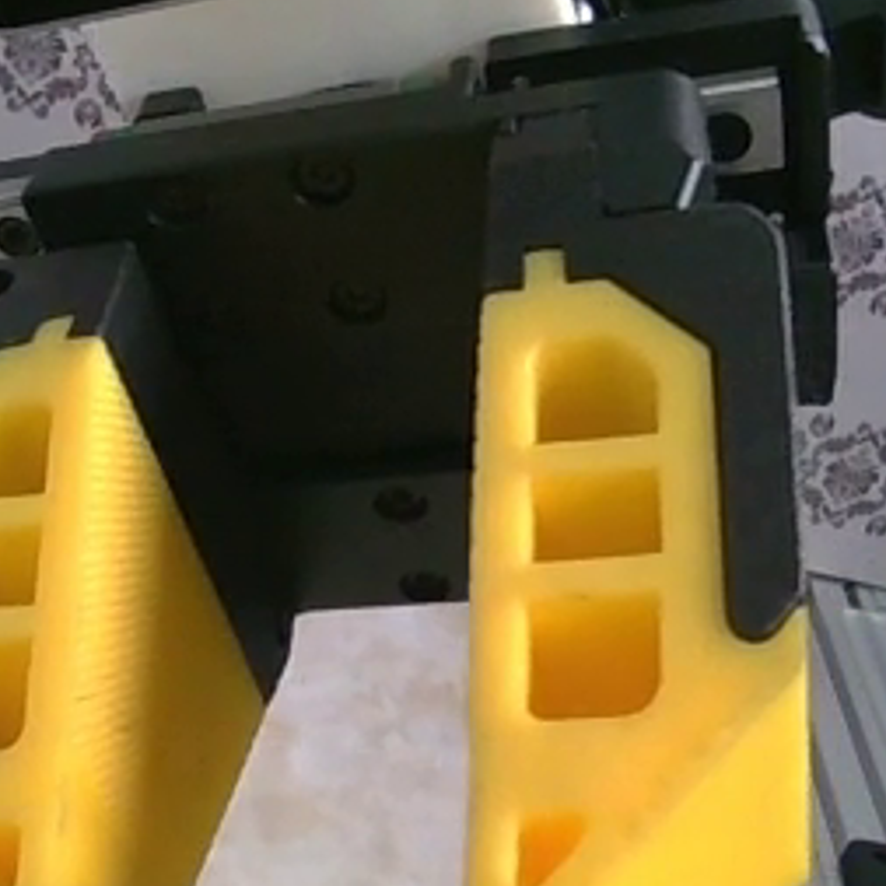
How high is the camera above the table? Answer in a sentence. The camera is 444 millimetres above the table.
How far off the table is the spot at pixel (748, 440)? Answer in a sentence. The spot at pixel (748, 440) is 393 millimetres above the table.
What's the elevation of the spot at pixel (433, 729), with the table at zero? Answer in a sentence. Relative to the table, the height of the spot at pixel (433, 729) is 0 millimetres.
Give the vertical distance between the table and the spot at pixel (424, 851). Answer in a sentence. The spot at pixel (424, 851) is 0 millimetres above the table.
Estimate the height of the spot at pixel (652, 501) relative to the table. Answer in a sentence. Measured up from the table, the spot at pixel (652, 501) is at 386 millimetres.
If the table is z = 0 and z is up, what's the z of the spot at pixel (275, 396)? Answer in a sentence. The spot at pixel (275, 396) is 359 millimetres above the table.
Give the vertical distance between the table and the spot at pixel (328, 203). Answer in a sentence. Relative to the table, the height of the spot at pixel (328, 203) is 386 millimetres.
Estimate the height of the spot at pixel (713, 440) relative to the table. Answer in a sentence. The spot at pixel (713, 440) is 391 millimetres above the table.
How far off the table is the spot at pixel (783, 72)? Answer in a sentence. Measured up from the table, the spot at pixel (783, 72) is at 408 millimetres.
